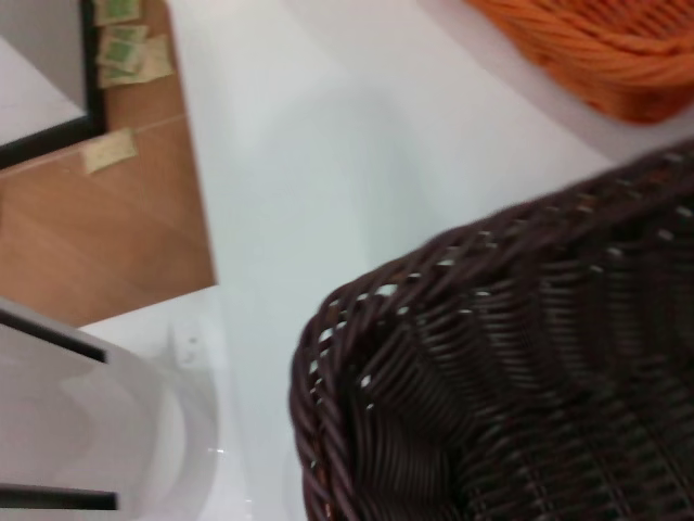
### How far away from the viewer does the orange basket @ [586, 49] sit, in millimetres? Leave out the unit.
212

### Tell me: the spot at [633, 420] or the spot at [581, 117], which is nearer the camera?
spot at [633, 420]

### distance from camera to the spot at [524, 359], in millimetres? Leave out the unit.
226

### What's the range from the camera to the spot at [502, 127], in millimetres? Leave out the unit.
311

